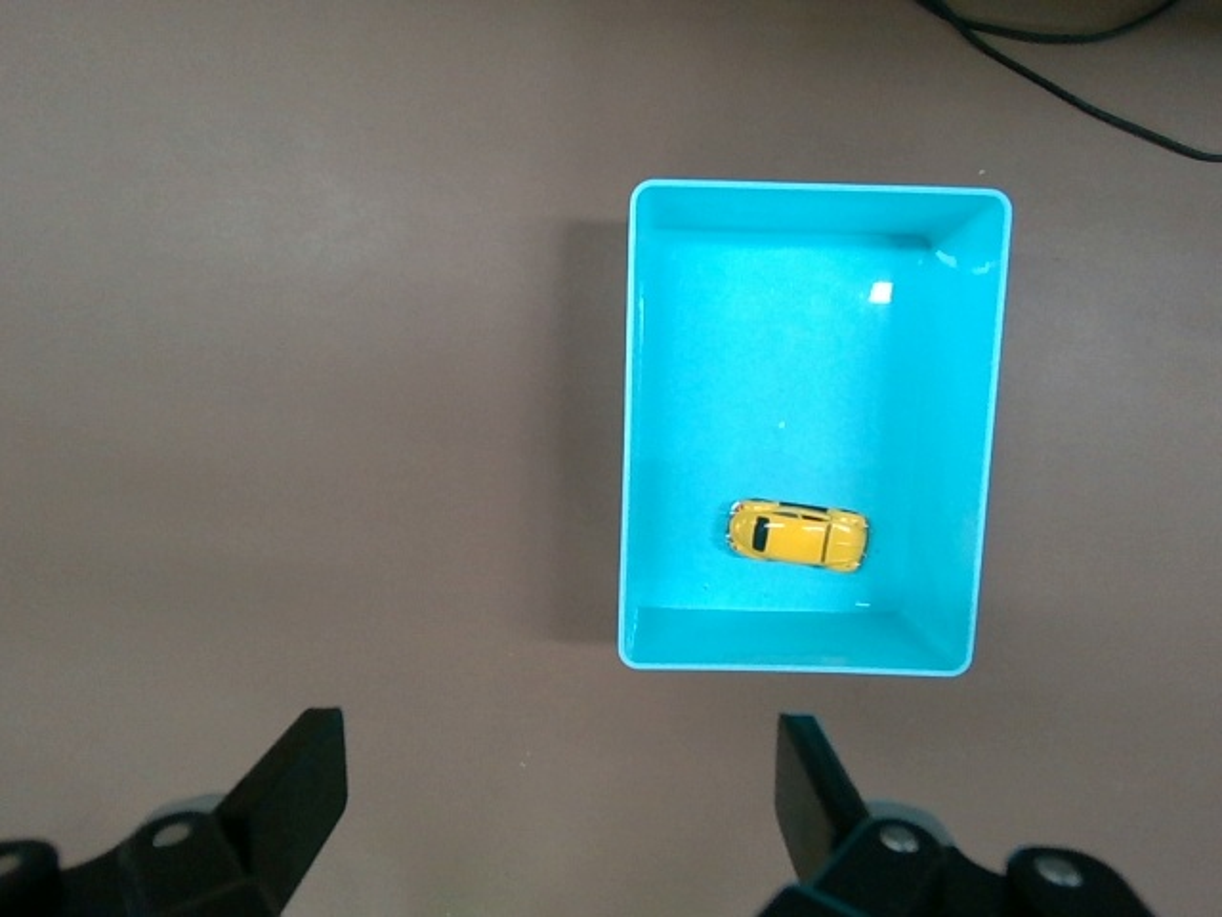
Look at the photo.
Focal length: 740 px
Q: How long does the yellow car measure from end to end? Use a full sentence.
A: In the real world, the longest dimension of the yellow car is about 10 centimetres.
Q: How far into the scene is the yellow car, counting from the camera? Use a full sentence.
A: The camera is separated from the yellow car by 55 centimetres.
Q: How wide is the yellow car from the gripper's point of view? Use a full sentence.
A: In reality, the yellow car is 4 centimetres wide.
